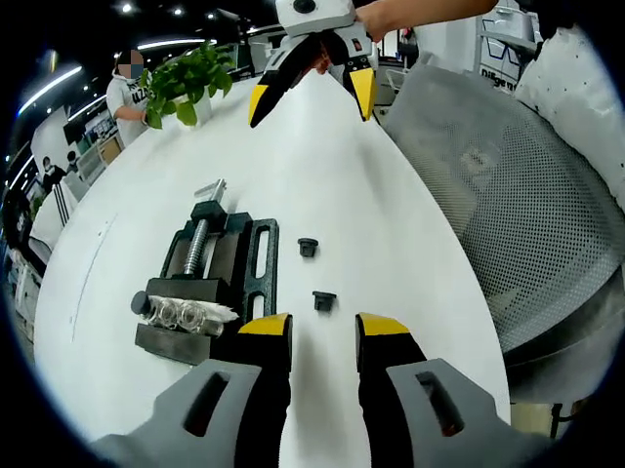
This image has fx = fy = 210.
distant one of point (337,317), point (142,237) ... Point (142,237).
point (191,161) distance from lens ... 14.3 in.
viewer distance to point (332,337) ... 5.5 in.
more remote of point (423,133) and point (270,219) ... Point (423,133).
